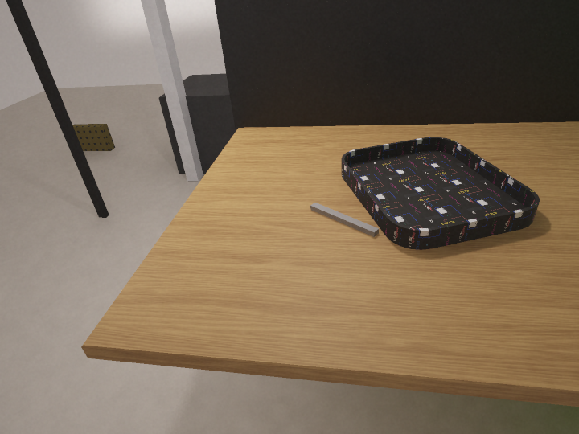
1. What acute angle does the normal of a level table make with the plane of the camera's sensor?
34 degrees.
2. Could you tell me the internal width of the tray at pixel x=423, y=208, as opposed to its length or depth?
10.9 inches.
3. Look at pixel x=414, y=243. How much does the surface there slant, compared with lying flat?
90 degrees.
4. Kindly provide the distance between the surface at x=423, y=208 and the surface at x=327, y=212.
7.5 inches.
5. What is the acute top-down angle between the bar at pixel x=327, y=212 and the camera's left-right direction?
44 degrees.
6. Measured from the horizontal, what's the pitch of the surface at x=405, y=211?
0 degrees.
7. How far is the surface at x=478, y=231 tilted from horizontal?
90 degrees.
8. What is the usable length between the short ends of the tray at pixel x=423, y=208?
13.4 inches.
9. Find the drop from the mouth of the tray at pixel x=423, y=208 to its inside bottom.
1.3 inches.
